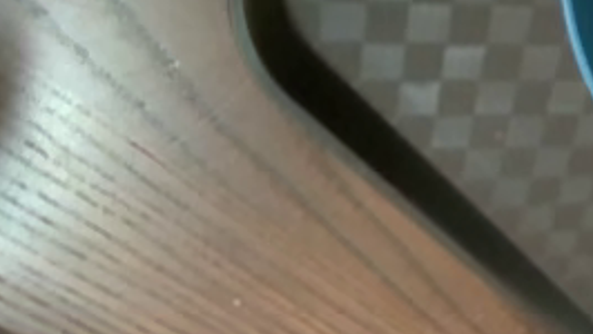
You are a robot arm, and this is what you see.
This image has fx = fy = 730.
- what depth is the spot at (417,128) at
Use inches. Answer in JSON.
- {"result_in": 8.9}
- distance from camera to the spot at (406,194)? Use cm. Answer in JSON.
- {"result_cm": 23.4}
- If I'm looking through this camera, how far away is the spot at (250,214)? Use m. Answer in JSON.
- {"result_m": 0.240}
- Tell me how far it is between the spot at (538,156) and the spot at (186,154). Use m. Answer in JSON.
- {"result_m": 0.115}
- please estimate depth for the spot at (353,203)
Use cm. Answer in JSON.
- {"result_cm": 24.1}
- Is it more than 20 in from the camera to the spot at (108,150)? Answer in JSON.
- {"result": false}
